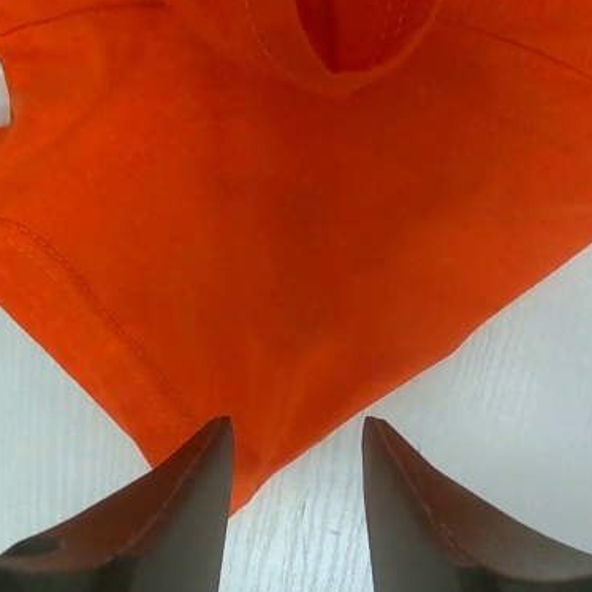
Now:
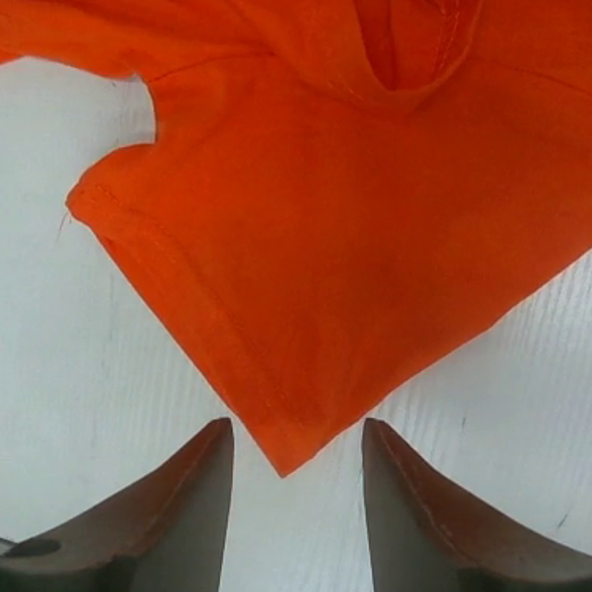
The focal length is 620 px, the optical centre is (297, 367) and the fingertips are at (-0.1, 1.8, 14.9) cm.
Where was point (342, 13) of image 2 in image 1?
out of view
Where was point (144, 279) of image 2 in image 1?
[20, 303]
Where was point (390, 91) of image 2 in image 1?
[331, 70]
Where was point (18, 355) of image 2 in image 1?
out of view
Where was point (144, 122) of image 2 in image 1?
out of view
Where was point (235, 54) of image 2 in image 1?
[111, 4]
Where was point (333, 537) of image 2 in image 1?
[274, 579]
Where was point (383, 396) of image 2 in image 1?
[328, 432]
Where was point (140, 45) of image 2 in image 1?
out of view
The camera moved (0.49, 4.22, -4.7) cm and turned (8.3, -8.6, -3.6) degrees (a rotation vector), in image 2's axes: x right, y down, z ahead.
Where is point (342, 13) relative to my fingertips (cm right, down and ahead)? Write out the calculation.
In image 1: out of view, so can't triangulate
Depth by eye ≈ 21.1 cm
Right of the camera ≈ 1.5 cm
Down from the camera ≈ -12.2 cm
Offset = (right, down, depth) − fingertips = (1.5, -12.2, 21.1) − (-0.1, 1.8, 14.9) = (1.6, -14.0, 6.2) cm
Between the fingers? no
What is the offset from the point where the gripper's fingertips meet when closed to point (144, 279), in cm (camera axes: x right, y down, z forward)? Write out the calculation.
In image 1: (20, 303)
Lens distortion: small
Corrected for the turn = (20, 303) rotated by (-8.3, 8.6, 3.6) degrees = (128, 381)
Shift in y = 381 − 279 = 102 px
Pixels from centre = 381 − 367 = 14 px
Depth = (focal length × move down − pixels from centre × move ahead) / shift = (620 × 4.22 − 14 × (-4.7)) / 102 = (2616.4 − (-65.8)) / 102 = 2682.2 / 102 = 26.3 cm
Right of the camera = (x − centre x) × depth / focal length = (144 − 297) × 26.3 / 620 = -6.5 cm
Down from the camera = (y − centre y) × depth / focal length = (279 − 367) × 26.3 / 620 = -3.7 cm
Offset = (right, down, depth) − fingertips = (-6.5, -3.7, 26.3) − (-0.1, 1.8, 14.9) = (-6.4, -5.5, 11.4) cm
Between the fingers? no
